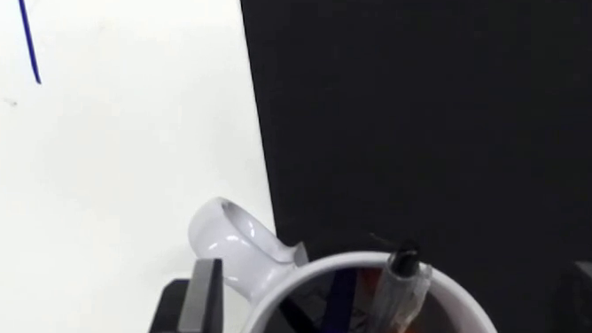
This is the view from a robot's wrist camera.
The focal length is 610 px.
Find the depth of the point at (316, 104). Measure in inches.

11.4 in

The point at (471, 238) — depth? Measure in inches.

11.4 in

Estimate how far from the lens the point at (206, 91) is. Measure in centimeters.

29.2 cm

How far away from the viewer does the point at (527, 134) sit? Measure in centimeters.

29.0 cm

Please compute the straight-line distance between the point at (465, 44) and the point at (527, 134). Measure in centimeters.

5.1 cm

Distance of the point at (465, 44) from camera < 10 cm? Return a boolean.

false

